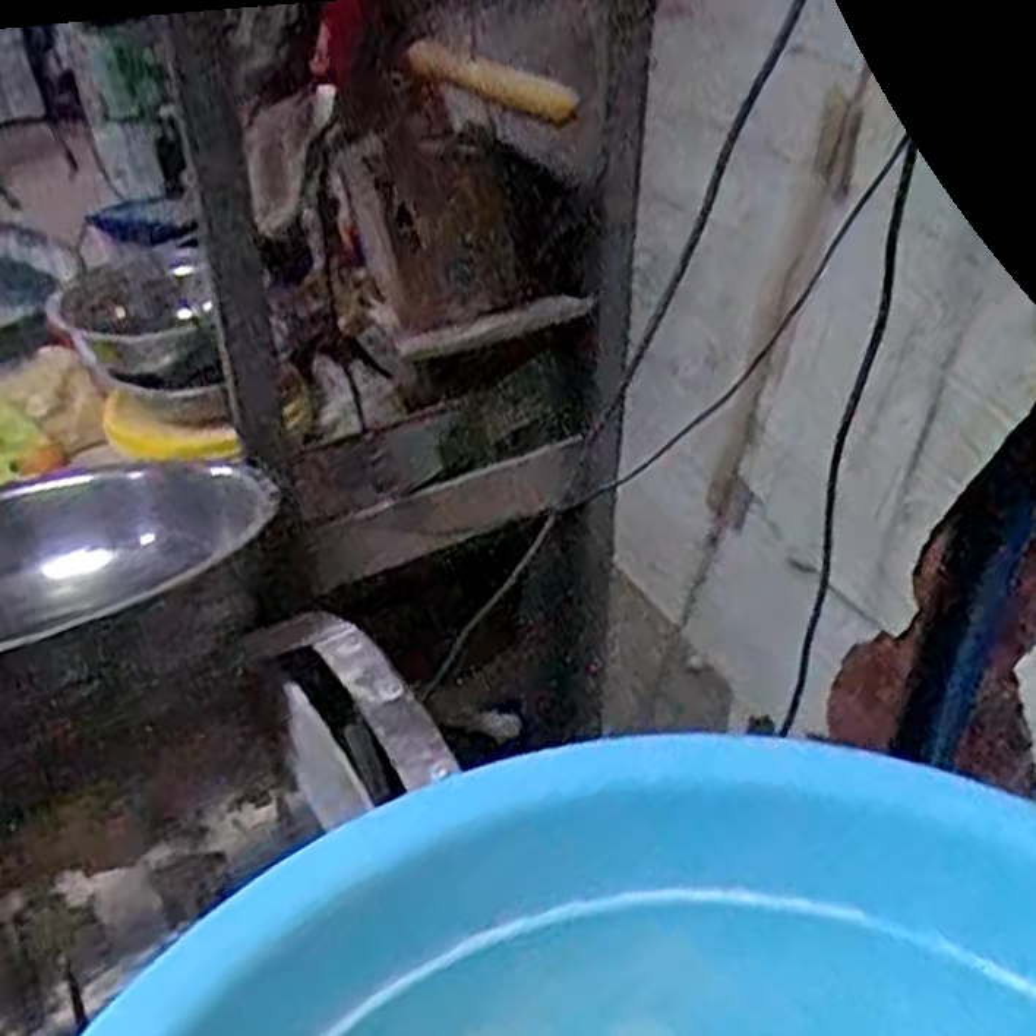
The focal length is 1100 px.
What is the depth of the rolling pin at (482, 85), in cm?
97.1
